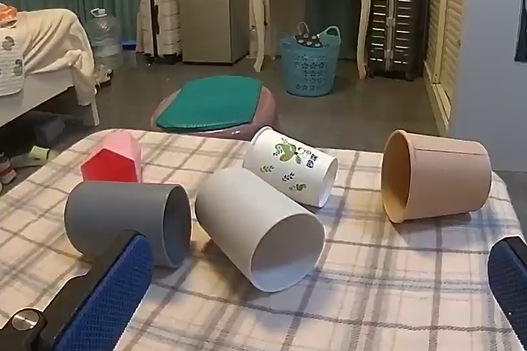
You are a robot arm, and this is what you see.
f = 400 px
With the white cup at (266, 221) as the reference, the grey cup at (99, 209) lies to the left in the picture.
If the brown cup at (429, 176) were picked up and set down at the white cup at (266, 221), it would have traveled across the image to the left.
The side of the image the red-pink block at (118, 155) must move toward to reach the white cup at (266, 221) is the right.
Along the image's vertical axis, the red-pink block at (118, 155) is displaced from the white cup at (266, 221) in this direction: up.
In image terms, the vertical direction the red-pink block at (118, 155) must move to reach the grey cup at (99, 209) is down.
